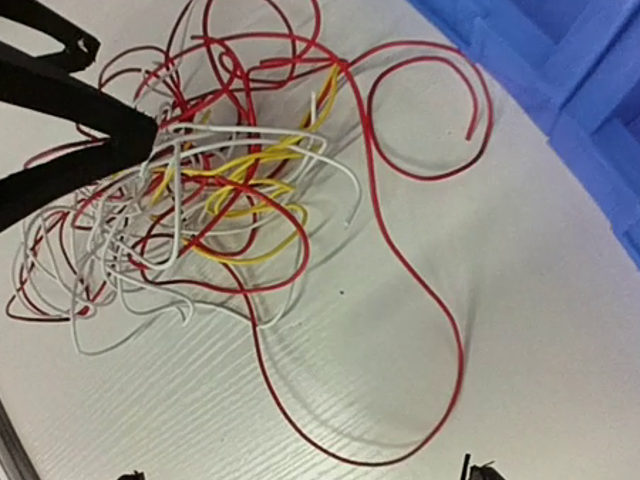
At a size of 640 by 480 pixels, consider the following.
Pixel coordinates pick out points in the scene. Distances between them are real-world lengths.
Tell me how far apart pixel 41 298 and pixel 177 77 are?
147 mm

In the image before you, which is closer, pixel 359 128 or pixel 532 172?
pixel 532 172

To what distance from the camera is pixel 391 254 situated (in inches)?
7.95

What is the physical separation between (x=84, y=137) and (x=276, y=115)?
0.120 metres

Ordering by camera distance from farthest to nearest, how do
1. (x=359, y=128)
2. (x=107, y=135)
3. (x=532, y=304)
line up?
(x=359, y=128), (x=532, y=304), (x=107, y=135)

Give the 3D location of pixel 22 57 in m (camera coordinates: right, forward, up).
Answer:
(-0.077, 0.105, 0.048)

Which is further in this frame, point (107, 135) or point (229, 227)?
point (229, 227)

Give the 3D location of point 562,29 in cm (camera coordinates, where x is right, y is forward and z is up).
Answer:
(11.1, 19.1, 9.7)

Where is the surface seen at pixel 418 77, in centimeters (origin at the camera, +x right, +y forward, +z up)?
(4.5, 20.9, 7.3)

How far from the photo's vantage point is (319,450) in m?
0.198

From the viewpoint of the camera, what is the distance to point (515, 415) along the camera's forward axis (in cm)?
17.9

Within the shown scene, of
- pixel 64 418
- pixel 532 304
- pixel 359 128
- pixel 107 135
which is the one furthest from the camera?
pixel 64 418

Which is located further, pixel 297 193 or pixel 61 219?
pixel 61 219

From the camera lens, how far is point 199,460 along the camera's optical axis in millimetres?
211

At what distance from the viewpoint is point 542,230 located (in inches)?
7.34

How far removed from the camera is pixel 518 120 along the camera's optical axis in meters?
0.195

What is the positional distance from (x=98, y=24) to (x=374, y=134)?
0.196 m

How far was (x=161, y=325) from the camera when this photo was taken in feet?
0.741

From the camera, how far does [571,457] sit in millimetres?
170

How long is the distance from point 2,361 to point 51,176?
0.193m

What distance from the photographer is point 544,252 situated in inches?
7.29

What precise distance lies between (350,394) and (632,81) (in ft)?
0.515
